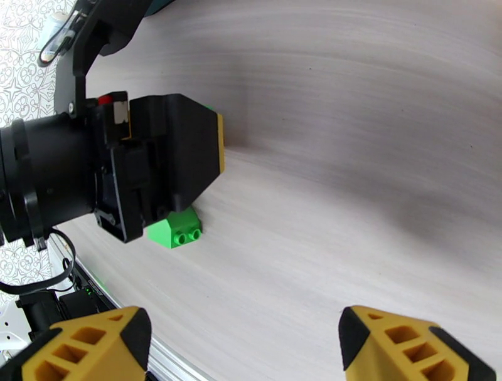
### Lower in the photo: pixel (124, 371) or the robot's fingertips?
pixel (124, 371)

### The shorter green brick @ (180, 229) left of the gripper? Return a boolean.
true

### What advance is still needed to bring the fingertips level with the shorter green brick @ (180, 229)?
10 cm

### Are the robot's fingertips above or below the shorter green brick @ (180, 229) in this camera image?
below

